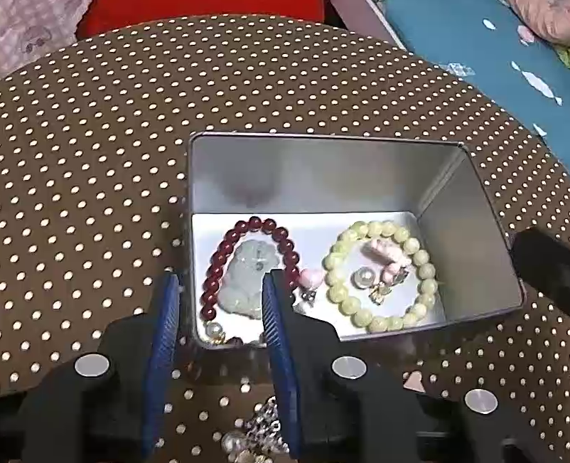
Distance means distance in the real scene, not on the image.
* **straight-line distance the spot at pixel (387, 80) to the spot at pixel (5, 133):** 29.9 cm.
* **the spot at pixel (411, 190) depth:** 25.1 cm.
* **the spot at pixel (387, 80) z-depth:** 34.8 cm.
